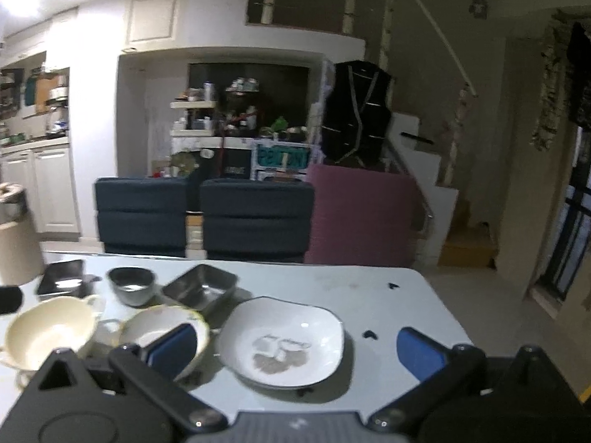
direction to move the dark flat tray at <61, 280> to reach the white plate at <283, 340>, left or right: right
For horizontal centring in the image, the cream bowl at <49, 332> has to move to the right.
